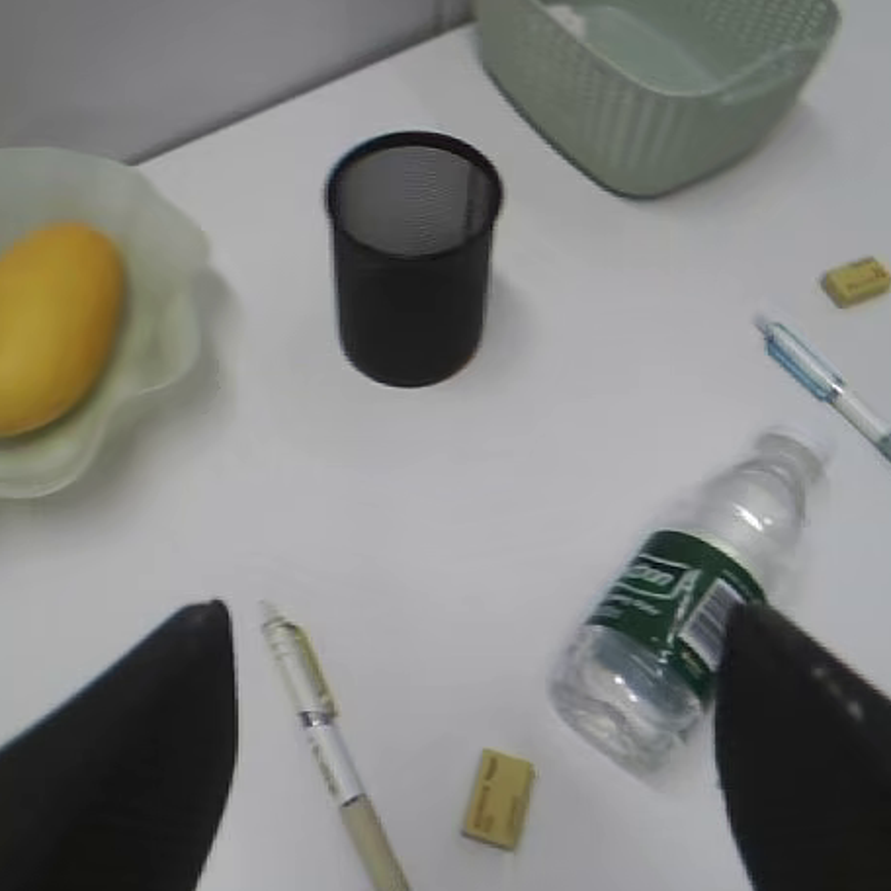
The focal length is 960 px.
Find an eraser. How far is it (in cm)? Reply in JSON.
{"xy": [505, 776], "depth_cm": 38.2}
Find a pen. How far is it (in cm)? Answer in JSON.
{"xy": [813, 372], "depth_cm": 49.6}
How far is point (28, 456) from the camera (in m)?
0.448
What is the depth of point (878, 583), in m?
0.444
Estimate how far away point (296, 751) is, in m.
0.394
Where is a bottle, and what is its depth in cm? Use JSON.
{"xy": [636, 673], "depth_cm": 36.5}
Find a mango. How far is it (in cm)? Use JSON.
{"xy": [45, 313], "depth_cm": 44.4}
